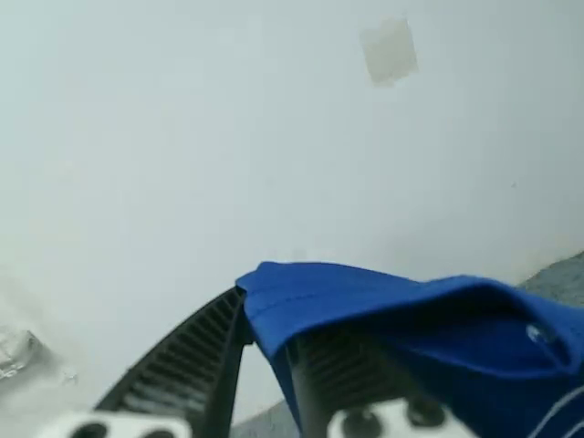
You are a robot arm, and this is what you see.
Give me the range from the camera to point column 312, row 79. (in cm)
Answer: Approx. 48.5 cm.
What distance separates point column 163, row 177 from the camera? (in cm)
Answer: Approx. 49.2 cm.
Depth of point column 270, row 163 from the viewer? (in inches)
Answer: Approx. 19.9 in.
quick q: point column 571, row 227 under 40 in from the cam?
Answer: Yes.
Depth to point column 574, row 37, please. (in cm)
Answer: Approx. 49.6 cm.
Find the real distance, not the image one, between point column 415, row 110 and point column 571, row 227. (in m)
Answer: Approx. 0.290 m.
